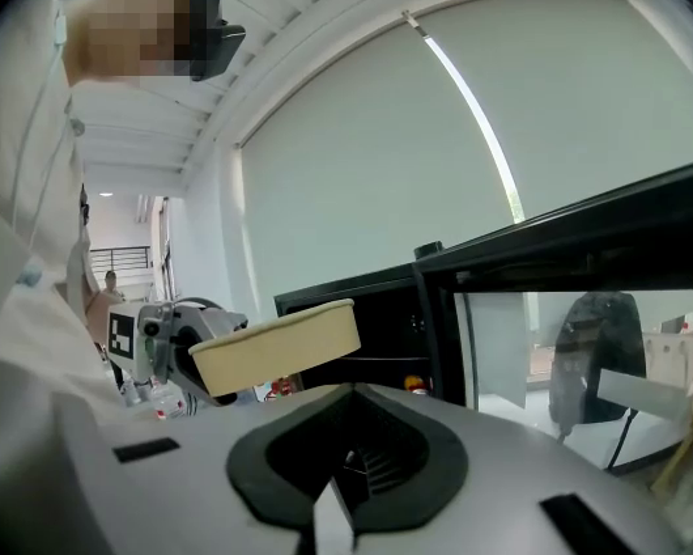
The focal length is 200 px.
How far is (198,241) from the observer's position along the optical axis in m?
1.88

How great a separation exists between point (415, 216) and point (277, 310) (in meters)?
0.73

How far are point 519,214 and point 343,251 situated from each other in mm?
867

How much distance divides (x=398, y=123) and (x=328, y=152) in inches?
17.50

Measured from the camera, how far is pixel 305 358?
152 millimetres

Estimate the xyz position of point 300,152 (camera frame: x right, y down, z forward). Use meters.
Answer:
(-0.324, -0.863, 1.244)

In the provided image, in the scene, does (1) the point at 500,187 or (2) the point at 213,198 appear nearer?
(1) the point at 500,187

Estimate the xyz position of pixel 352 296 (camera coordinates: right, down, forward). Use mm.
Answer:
(10, 33, 346)

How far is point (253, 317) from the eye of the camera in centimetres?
156.7

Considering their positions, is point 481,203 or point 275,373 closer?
point 275,373

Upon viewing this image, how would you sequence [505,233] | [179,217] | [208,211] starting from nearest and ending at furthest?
[505,233], [208,211], [179,217]

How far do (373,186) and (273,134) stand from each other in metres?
1.10

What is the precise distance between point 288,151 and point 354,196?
2.402ft

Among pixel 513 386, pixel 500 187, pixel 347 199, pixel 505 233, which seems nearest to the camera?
pixel 505 233

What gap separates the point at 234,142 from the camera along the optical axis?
164.2cm

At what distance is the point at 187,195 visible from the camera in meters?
2.10

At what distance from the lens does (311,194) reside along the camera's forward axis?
3.964 ft

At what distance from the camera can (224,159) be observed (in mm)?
1601

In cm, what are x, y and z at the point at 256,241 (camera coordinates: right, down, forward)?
(-75.6, -31.0, 159.9)

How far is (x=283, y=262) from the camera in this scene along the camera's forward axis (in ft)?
4.65

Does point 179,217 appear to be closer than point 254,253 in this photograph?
No

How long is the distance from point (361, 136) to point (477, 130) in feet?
1.96

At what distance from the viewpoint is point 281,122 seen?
1.34 meters
